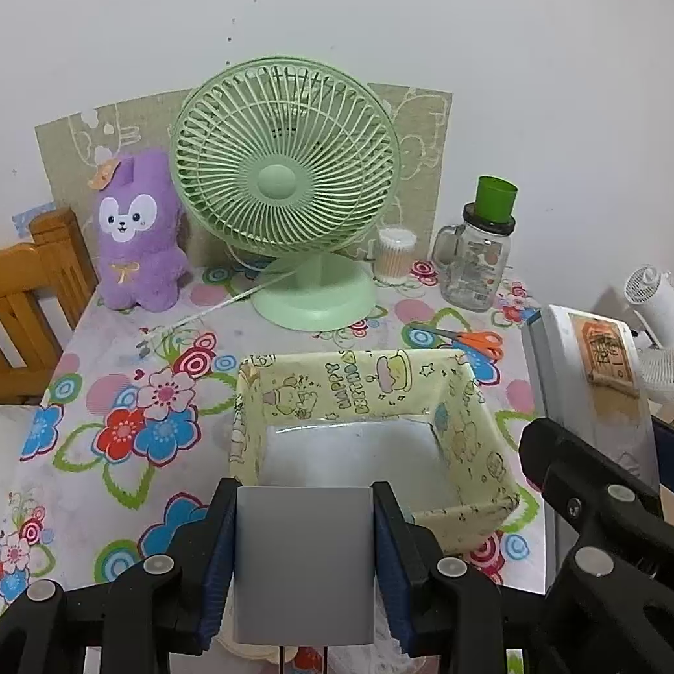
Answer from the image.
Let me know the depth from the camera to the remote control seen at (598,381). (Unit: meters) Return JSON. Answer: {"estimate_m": 0.096}
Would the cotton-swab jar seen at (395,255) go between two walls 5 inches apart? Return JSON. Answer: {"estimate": true}
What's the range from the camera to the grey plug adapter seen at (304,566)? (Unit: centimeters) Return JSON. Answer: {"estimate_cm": 9.7}
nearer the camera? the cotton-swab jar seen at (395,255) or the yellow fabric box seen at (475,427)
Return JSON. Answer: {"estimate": "yellow fabric box"}
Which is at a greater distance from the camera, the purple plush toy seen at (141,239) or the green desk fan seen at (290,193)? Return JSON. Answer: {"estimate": "purple plush toy"}
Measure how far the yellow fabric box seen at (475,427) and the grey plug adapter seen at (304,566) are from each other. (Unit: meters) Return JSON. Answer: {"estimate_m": 0.242}
